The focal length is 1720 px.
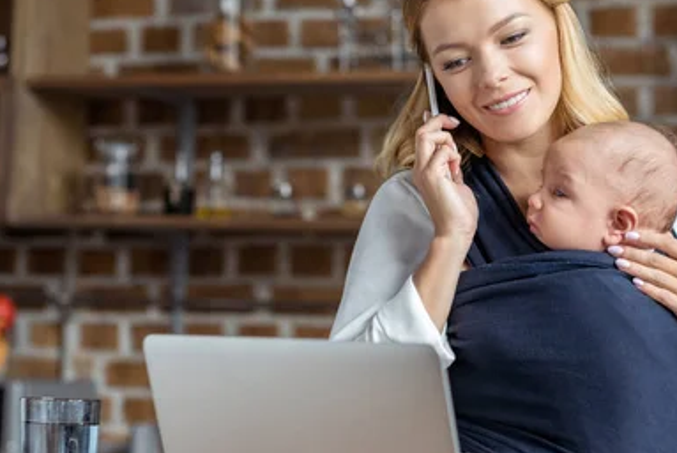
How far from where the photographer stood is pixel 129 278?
3.88 meters

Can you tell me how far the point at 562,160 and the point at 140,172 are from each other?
2.27 metres

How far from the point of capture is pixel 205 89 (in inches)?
143

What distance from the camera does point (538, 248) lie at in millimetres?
1760

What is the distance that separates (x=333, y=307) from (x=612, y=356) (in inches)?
83.1

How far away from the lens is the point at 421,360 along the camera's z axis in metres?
1.21

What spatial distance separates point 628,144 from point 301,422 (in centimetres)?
57

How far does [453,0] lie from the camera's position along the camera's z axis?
1807 mm

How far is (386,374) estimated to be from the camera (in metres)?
1.23

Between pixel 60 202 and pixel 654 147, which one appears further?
pixel 60 202

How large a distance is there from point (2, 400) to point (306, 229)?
0.71 meters

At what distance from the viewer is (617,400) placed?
5.15 feet

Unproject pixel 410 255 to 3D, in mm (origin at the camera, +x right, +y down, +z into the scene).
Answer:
(76, 30, 1793)

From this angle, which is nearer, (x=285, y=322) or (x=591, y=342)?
(x=591, y=342)

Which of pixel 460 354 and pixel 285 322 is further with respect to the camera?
pixel 285 322

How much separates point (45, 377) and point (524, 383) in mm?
2425

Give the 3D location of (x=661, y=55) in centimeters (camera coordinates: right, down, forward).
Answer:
(65, -34, 348)

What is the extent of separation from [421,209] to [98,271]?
2.20 m

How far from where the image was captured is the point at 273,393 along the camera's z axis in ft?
4.27

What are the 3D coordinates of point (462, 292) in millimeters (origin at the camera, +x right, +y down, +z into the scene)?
(123, 66, 1710)

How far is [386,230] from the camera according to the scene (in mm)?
1808
